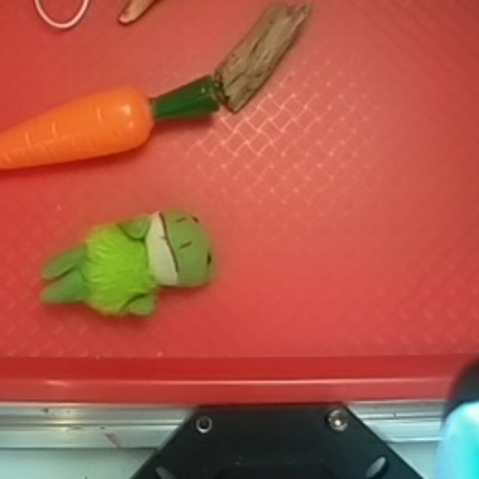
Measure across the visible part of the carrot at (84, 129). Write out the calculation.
Real span ≈ 2.7 cm
Edges: (77, 99), (92, 157)
Apparent span = √((92 − 77)² + (157 − 99)²) = 60 px
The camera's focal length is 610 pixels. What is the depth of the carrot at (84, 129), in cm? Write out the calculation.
Distance from the camera = focal length × real span / apparent span = 610 × 2.7 / 60 = 27.4 cm
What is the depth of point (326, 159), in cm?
30.2
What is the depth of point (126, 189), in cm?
29.7
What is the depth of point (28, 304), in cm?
29.0
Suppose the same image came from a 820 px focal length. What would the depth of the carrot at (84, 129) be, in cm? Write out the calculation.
Distance from the camera = focal length × real span / apparent span = 820 × 2.7 / 60 = 36.9 cm
